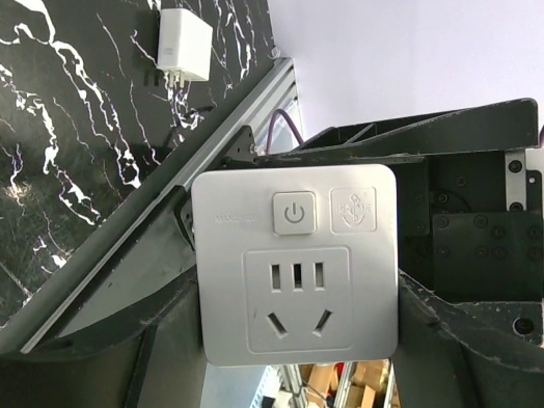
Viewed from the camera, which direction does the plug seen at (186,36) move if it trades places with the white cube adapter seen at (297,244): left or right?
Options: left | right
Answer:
right
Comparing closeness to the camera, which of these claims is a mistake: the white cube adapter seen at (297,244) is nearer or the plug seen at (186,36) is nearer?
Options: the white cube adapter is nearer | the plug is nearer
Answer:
the plug is nearer
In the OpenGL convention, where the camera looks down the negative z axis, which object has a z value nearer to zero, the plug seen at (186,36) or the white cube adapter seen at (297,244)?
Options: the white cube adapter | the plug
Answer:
the white cube adapter
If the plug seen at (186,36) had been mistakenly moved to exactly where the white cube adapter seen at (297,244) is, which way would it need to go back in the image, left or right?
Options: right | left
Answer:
left
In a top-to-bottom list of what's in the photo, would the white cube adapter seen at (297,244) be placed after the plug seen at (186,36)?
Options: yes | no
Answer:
yes
